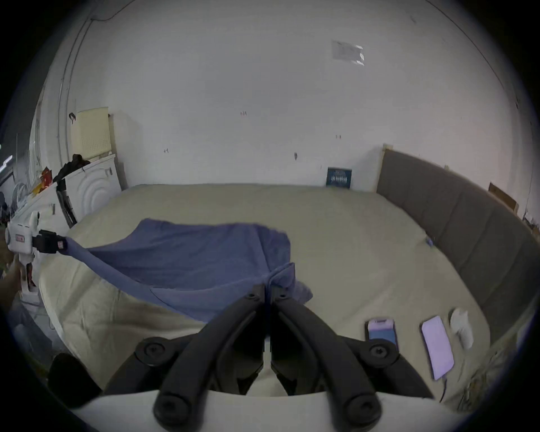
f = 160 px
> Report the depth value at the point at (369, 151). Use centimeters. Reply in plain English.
Measured from the camera, the point at (369, 151) is 90.7 centimeters away.
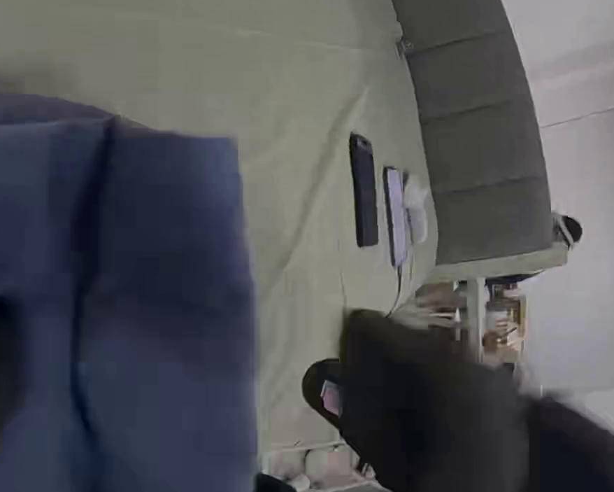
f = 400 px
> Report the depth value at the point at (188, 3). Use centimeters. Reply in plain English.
Measured from the camera, the point at (188, 3) is 22.7 centimeters away.
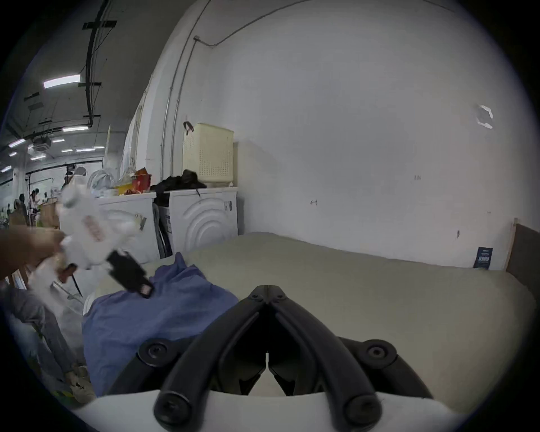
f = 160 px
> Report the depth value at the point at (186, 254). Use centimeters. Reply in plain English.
Measured from the camera, the point at (186, 254) is 73.3 centimeters away.
